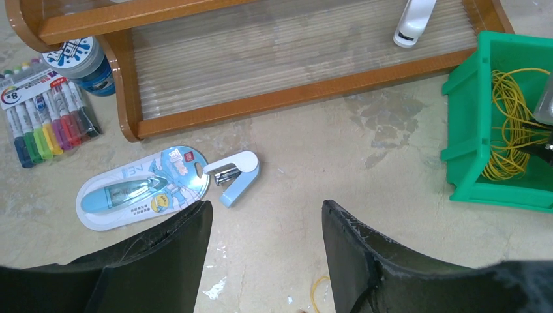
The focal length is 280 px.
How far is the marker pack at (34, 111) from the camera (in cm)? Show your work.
Physical span ~ 9.9 cm
Opposite edges: (8, 123), (82, 92)
Span in the image = sqrt((82 - 8)**2 + (123 - 92)**2) = 80 px
Distance = focal length * physical span / span in the image = 280 * 9.9 / 80 = 34.6 cm
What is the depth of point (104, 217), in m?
0.338
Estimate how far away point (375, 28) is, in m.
0.389
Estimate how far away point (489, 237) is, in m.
0.331
